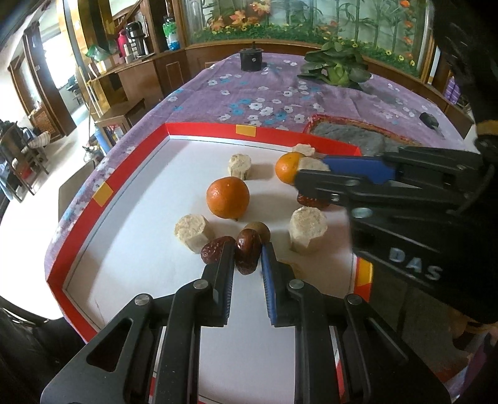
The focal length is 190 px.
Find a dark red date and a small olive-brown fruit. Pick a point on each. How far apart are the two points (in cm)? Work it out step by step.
Dark red date: pixel (247, 253), depth: about 11.6 cm
Small olive-brown fruit: pixel (260, 231), depth: about 13.2 cm
Offset in the image plane: about 1.5 cm
Depth offset = 13.2 - 11.6 = 1.6 cm
Total distance = sqrt(offset in the image plane^2 + depth offset^2) = sqrt(1.5^2 + 1.6^2) = 2.2 cm
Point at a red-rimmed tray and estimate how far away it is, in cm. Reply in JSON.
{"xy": [199, 128], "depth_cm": 23.3}
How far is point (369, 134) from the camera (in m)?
0.236
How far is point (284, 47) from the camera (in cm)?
91.7
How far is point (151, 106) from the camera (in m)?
1.231
